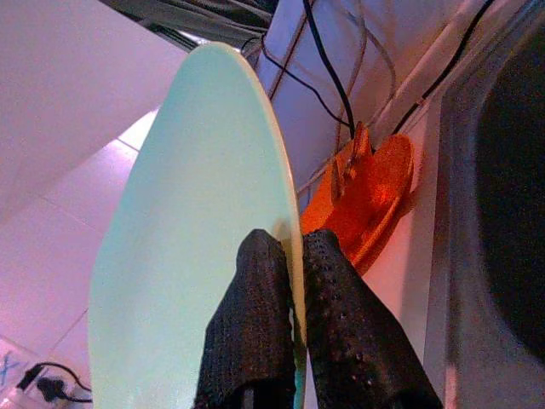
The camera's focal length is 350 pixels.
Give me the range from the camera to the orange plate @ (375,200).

39.3 centimetres

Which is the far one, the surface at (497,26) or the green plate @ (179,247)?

the surface at (497,26)

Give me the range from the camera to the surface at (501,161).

28.3 centimetres

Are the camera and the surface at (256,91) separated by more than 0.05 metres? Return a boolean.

true

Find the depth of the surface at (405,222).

31.3 centimetres

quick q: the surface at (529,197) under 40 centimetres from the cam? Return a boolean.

true

